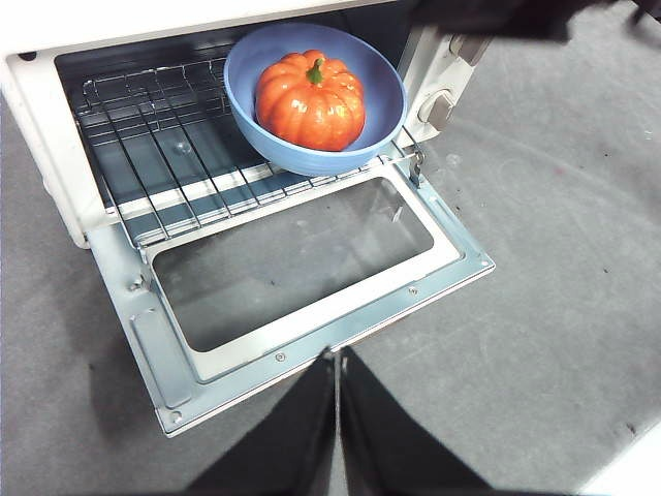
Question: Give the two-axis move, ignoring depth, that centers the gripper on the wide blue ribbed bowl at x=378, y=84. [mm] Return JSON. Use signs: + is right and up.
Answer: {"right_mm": 32, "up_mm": 63}

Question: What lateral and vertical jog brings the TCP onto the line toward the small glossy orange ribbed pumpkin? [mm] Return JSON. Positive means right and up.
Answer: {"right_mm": -21, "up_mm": 54}

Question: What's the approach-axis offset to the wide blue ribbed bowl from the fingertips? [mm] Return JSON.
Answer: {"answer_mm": 299}

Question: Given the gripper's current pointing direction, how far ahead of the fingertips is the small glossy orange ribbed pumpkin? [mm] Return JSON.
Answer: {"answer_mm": 241}

